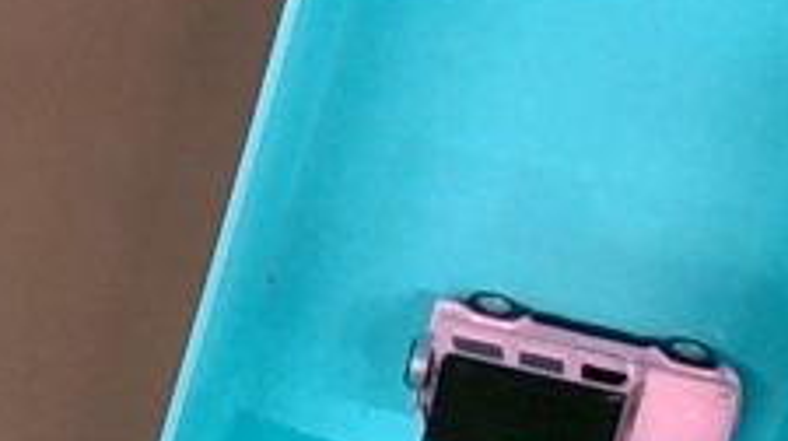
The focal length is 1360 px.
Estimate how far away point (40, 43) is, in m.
0.54
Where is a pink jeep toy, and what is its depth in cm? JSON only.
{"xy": [530, 390], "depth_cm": 48.7}
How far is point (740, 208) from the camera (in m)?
0.51
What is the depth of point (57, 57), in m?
0.54
